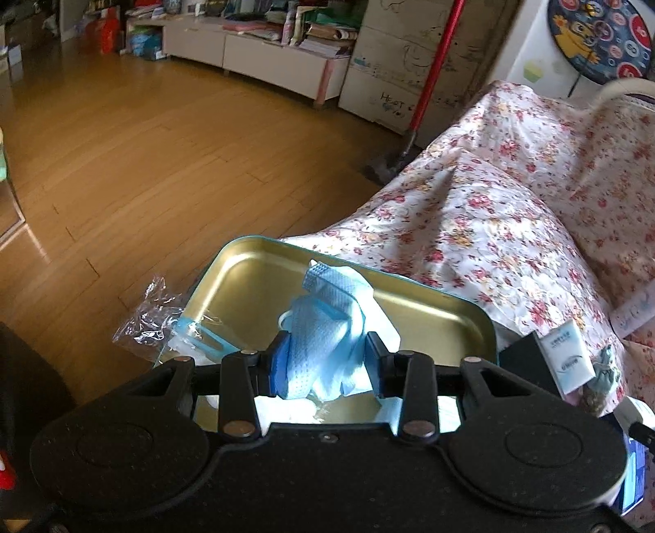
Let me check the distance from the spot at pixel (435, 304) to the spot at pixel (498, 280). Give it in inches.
around 5.6 inches
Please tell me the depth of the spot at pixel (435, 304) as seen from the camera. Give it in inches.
around 12.9 inches
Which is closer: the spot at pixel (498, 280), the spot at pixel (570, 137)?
the spot at pixel (498, 280)
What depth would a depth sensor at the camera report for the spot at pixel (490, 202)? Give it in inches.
around 20.4 inches
